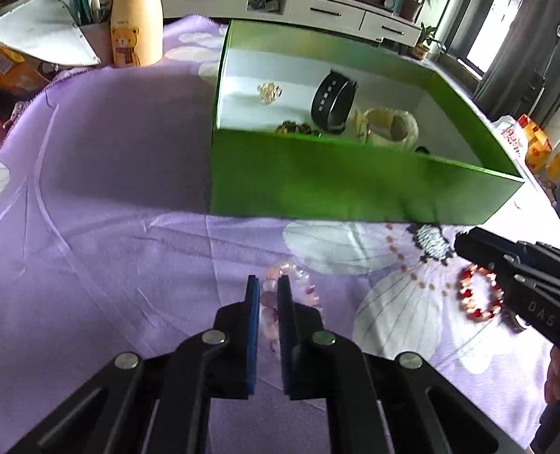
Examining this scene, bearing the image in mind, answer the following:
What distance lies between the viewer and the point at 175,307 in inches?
5.81

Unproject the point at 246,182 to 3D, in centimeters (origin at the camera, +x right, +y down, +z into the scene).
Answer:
(-2.0, -2.6, 16.2)

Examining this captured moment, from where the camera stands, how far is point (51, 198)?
6.30 inches

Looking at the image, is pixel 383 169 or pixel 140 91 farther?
pixel 140 91

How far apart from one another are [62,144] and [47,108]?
8.4cm

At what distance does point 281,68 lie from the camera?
0.292 meters

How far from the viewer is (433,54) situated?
2154 mm

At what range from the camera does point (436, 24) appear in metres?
1.859

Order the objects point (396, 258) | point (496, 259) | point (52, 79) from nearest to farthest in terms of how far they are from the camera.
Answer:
point (496, 259) → point (396, 258) → point (52, 79)

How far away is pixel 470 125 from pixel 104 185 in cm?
36.9

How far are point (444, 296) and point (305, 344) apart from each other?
0.560ft

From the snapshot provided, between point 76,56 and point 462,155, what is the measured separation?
458mm

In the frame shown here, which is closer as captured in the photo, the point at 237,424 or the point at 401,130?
the point at 237,424

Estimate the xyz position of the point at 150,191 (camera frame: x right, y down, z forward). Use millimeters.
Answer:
(-92, -25, 185)

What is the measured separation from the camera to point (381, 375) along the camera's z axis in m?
0.066

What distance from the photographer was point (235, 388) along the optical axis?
62 mm

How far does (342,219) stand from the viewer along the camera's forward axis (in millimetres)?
206

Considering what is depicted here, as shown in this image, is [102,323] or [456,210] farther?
[456,210]

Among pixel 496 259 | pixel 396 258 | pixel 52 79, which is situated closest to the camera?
pixel 496 259

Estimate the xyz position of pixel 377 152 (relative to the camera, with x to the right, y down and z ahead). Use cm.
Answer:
(5.6, -4.1, 14.9)

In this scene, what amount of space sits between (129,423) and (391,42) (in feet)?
8.640

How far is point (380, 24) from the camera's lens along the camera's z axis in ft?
5.300

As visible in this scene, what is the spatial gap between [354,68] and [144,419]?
1.200ft
